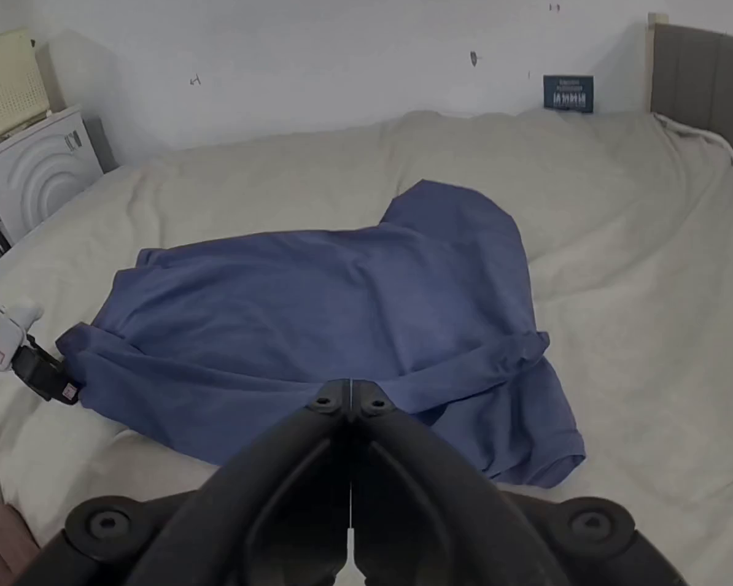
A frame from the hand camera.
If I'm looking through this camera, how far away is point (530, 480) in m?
0.222
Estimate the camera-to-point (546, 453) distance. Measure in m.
0.212
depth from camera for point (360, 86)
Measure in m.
0.956
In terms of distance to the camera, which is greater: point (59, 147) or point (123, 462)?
point (59, 147)
